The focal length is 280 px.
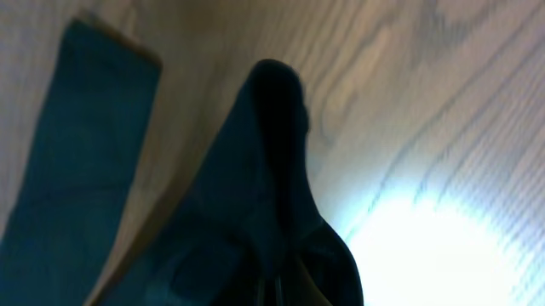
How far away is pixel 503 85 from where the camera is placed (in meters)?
0.195

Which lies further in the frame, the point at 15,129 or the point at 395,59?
the point at 15,129

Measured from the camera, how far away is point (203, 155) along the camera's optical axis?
239 millimetres

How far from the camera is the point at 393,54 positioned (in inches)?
7.96

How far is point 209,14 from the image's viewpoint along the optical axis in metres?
0.217

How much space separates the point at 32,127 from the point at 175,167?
0.485ft

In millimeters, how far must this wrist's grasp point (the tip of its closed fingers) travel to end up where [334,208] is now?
145

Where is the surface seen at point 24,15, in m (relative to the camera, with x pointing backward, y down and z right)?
(-0.242, -0.120, -0.216)

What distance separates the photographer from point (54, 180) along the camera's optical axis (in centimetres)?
26.7

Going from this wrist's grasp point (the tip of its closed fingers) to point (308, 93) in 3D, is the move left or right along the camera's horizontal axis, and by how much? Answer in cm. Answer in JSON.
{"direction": "right", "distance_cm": 3.0}

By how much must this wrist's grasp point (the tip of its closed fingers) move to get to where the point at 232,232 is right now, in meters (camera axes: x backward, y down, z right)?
(-0.153, 0.038, -0.034)

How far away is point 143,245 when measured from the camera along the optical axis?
0.874ft

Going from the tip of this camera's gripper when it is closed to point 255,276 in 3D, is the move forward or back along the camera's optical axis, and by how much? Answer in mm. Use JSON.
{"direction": "back", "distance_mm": 31}

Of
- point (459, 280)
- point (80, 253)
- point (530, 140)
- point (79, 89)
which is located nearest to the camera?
point (530, 140)

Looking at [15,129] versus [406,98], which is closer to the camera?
[406,98]

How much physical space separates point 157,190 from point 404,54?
0.233 m

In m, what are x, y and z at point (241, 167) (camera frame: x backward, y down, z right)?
(-0.236, 0.014, -0.024)

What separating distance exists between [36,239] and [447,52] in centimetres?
41.3

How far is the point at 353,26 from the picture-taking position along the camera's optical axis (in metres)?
0.203

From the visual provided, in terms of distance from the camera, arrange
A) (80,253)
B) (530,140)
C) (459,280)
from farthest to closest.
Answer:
(80,253) > (459,280) > (530,140)

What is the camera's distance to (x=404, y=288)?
0.232 metres

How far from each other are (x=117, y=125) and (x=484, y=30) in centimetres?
29.8

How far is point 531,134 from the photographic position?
7.77 inches

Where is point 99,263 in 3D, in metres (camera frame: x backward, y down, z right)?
(-0.280, 0.115, -0.175)

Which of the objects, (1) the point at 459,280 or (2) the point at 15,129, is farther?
(2) the point at 15,129

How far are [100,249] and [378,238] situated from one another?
0.873 ft

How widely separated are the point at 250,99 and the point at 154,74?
3.37 inches
